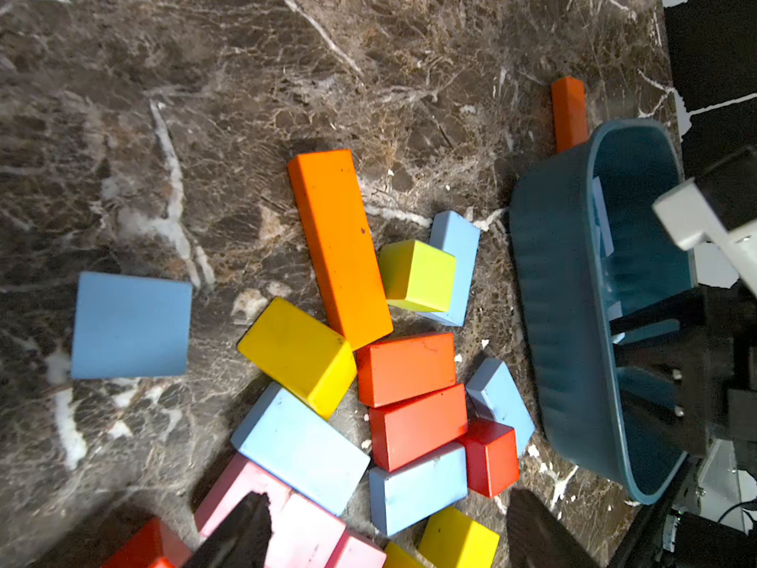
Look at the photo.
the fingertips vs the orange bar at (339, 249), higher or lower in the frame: Lower
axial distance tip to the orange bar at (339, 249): 10.1 cm
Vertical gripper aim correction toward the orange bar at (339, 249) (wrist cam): Up
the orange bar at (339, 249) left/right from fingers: Left 2.0 cm
